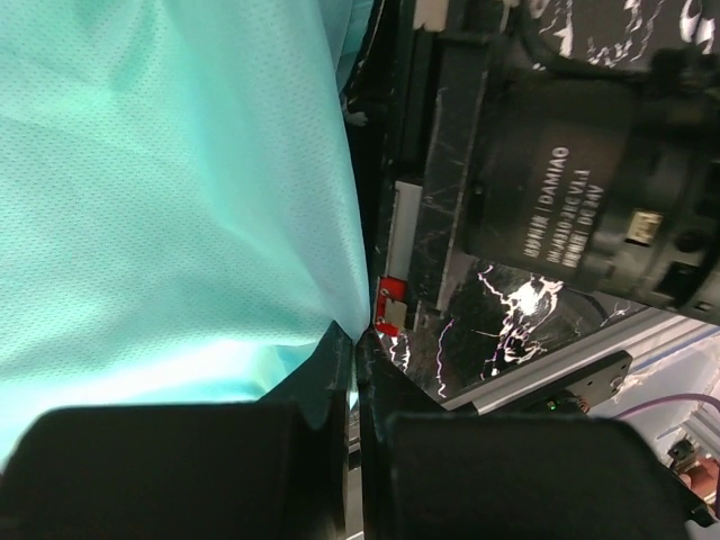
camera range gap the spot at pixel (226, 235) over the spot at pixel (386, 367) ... 3 inches
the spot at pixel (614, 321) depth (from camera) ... 15 inches
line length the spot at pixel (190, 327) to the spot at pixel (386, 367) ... 5 inches
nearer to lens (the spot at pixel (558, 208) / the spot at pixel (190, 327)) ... the spot at pixel (558, 208)
